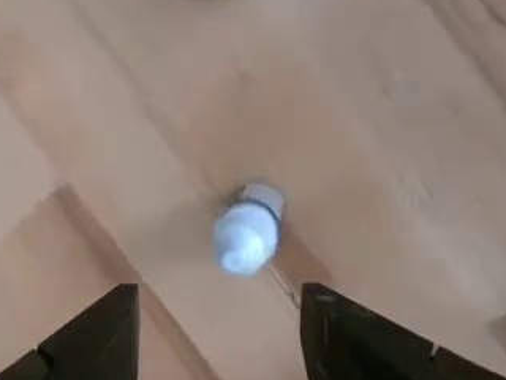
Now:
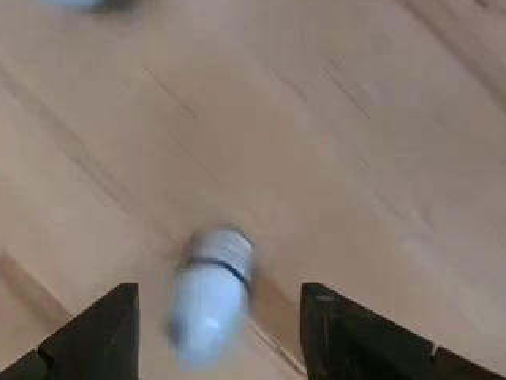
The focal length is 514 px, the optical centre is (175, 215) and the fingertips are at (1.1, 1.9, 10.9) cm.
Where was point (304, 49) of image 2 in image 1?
[351, 43]
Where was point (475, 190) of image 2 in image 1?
[471, 173]
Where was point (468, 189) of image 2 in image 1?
[466, 171]
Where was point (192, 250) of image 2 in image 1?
[232, 200]
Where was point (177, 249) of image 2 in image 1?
[219, 198]
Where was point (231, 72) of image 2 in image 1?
[289, 54]
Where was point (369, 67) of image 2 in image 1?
[400, 62]
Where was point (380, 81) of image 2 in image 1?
[407, 74]
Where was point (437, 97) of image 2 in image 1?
[451, 92]
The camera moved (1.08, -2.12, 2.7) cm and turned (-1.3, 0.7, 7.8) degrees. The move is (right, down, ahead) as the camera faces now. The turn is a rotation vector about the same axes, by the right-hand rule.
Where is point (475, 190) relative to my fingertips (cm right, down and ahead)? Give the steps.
In image 1: (471, 173)
Lens distortion: small
Without the rotation = (471, 173) rotated by (1.3, -0.7, -7.8) degrees = (454, 122)
Disparity in y = 122 − 190 = -68 px
Pixels from centre = 122 − 215 = -93 px
Depth = (focal length × move down − pixels from centre × move ahead) ÷ disparity = (514 × (-2.12) − (-93) × 2.7) ÷ (-68) = (-1089.68 − (-251.1)) ÷ (-68) = -838.58 ÷ (-68) = 12.3 cm
Right of the camera = (x − centre x) × depth ÷ focal length = (475 − 175) × 12.3 ÷ 514 = 7.2 cm
Down from the camera = (y − centre y) × depth ÷ focal length = (190 − 215) × 12.3 ÷ 514 = -0.6 cm
From the fingertips = (right, down, depth) − fingertips = (7.2, -0.6, 12.3) − (1.1, 1.9, 10.9) = (6.1, -2.5, 1.4) cm
Between the fingers? no
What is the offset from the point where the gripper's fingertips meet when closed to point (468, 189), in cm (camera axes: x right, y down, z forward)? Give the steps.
In image 1: (466, 171)
Lens distortion: small
Without the rotation = (466, 171) rotated by (1.3, -0.7, -7.8) degrees = (449, 121)
Disparity in y = 121 − 189 = -68 px
Pixels from centre = 121 − 215 = -94 px
Depth = (focal length × move down − pixels from centre × move ahead) ÷ disparity = (514 × (-2.12) − (-94) × 2.7) ÷ (-68) = (-1089.68 − (-253.8)) ÷ (-68) = -835.88 ÷ (-68) = 12.3 cm
Right of the camera = (x − centre x) × depth ÷ focal length = (468 − 175) × 12.3 ÷ 514 = 7.0 cm
Down from the camera = (y − centre y) × depth ÷ focal length = (189 − 215) × 12.3 ÷ 514 = -0.6 cm
From the fingertips = (right, down, depth) − fingertips = (7.0, -0.6, 12.3) − (1.1, 1.9, 10.9) = (5.9, -2.5, 1.4) cm
Between the fingers? no
